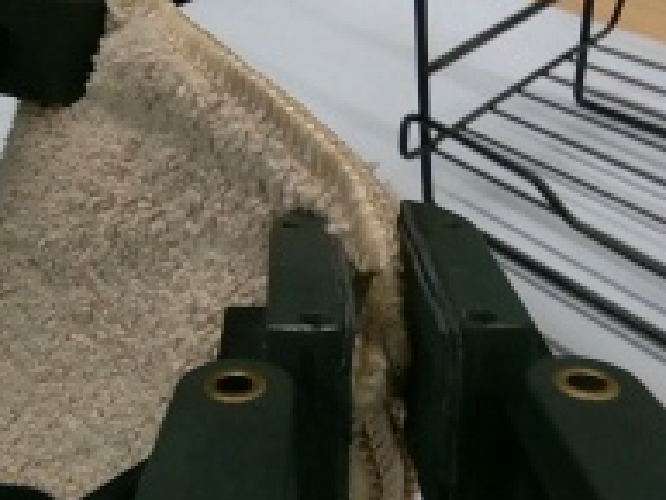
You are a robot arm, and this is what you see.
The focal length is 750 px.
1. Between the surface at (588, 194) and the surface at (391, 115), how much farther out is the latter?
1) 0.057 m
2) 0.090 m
1)
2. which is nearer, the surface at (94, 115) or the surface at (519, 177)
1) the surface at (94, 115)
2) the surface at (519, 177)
1)
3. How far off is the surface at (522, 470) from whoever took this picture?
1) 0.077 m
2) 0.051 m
1)
